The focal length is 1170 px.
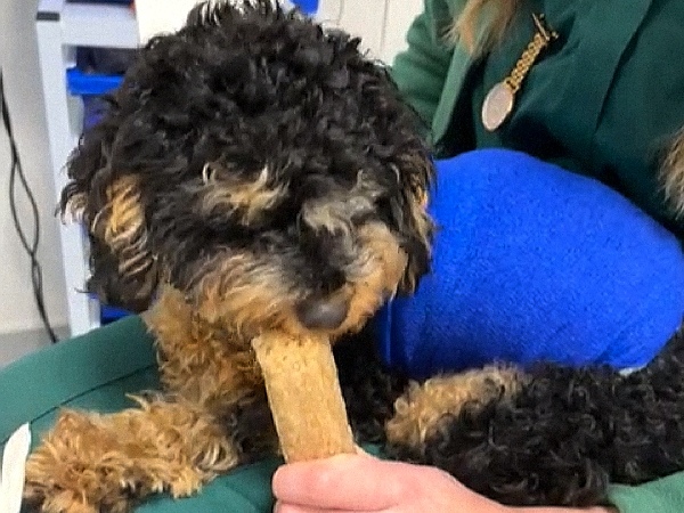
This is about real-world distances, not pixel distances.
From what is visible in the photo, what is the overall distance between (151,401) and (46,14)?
73 cm

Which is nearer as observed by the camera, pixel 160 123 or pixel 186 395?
pixel 160 123

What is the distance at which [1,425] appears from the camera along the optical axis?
3.31 ft

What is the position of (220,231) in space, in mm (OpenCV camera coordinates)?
(-80, -16, 769)

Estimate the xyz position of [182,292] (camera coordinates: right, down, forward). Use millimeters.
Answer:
(-109, 25, 803)

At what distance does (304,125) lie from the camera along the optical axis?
0.79 m

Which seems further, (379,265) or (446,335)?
(446,335)

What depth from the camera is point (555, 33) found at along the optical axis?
1067 mm

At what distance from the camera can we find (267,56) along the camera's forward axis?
2.69 feet

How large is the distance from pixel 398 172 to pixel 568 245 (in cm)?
16

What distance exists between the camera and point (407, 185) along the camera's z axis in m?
0.84

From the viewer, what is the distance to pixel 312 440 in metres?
0.80

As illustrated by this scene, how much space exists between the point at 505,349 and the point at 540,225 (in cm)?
10

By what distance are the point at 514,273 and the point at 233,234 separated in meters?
0.24

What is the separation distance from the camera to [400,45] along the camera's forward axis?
2.05 m

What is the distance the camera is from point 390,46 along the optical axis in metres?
2.04

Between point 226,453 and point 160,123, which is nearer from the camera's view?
point 160,123

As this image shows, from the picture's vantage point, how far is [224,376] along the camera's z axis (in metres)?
0.95

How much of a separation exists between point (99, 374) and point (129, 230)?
30cm

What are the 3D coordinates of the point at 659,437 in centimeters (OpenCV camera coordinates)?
(24, 13, 87)

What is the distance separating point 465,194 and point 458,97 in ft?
0.85
